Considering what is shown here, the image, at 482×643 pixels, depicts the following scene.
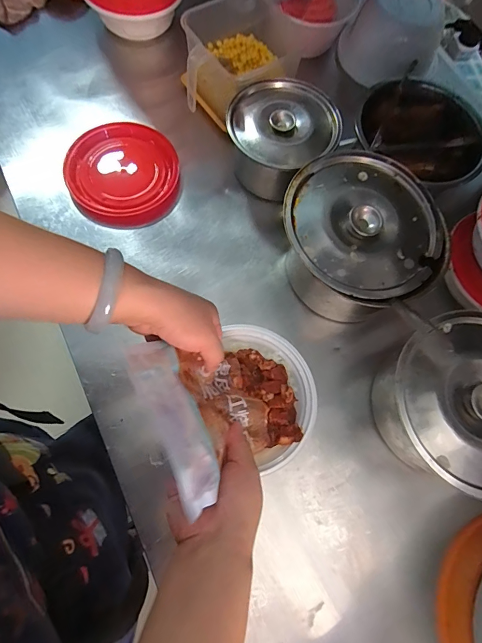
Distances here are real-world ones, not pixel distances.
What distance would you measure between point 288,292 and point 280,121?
0.235 meters

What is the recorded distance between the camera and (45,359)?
741 millimetres

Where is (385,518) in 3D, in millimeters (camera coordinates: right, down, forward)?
(173, 236, 442)

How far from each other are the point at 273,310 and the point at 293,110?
27.9 centimetres

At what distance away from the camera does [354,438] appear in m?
0.475

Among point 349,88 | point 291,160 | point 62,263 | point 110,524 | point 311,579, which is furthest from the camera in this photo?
point 349,88

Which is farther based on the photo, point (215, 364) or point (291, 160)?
point (291, 160)

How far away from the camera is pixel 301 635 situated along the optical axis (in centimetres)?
39.8

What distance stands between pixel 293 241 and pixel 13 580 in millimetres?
371

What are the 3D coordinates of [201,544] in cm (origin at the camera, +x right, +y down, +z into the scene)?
(-2.9, 16.3, 27.1)

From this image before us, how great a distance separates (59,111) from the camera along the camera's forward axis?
58.9 centimetres

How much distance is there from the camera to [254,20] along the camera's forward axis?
676mm

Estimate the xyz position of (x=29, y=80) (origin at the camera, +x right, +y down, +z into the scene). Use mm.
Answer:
(-350, -398, 610)

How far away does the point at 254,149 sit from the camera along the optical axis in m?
0.497

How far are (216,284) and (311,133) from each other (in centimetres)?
24.6

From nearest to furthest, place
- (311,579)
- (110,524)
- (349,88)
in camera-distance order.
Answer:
(110,524) < (311,579) < (349,88)

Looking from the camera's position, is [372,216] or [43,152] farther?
[43,152]

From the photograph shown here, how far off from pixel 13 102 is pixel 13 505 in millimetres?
636

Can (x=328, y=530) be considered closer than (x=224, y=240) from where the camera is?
Yes

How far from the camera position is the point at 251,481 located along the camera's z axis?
0.311m

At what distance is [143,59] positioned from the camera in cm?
68.0

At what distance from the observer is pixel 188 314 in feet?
1.010

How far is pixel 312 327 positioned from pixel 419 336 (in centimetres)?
15.9
